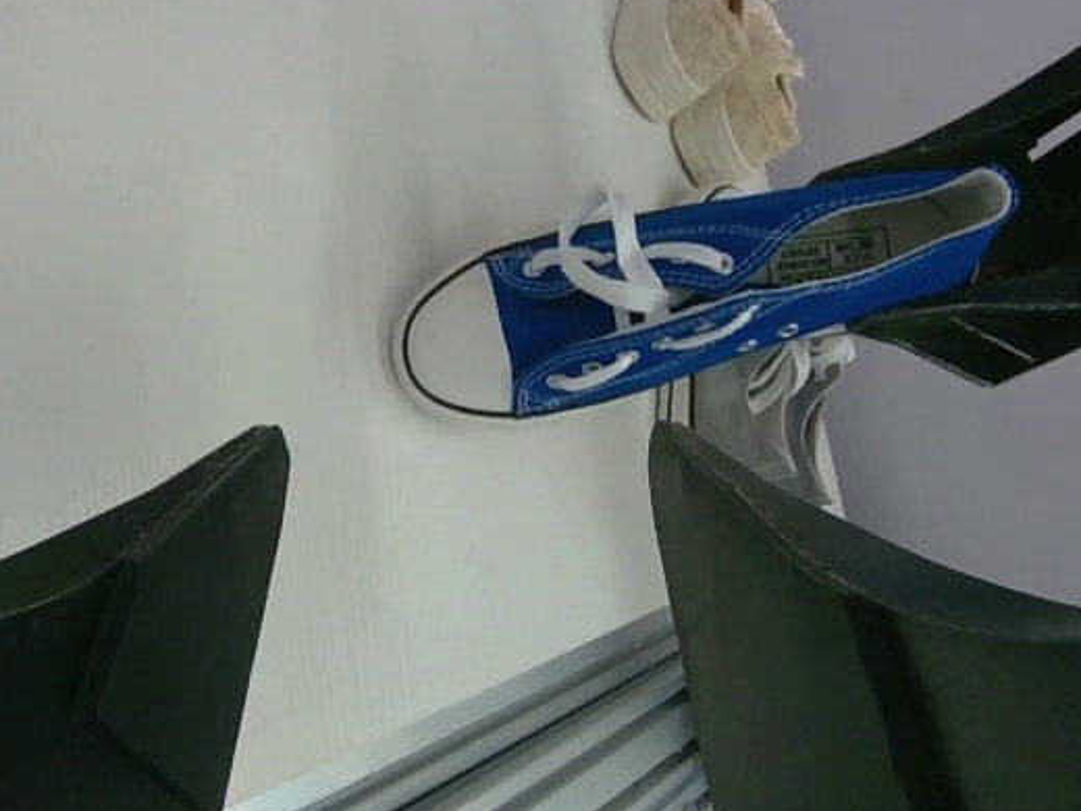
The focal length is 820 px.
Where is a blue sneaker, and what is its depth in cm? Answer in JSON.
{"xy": [581, 317], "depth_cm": 33.5}
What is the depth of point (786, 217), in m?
0.322
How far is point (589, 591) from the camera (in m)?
0.459
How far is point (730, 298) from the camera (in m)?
0.311
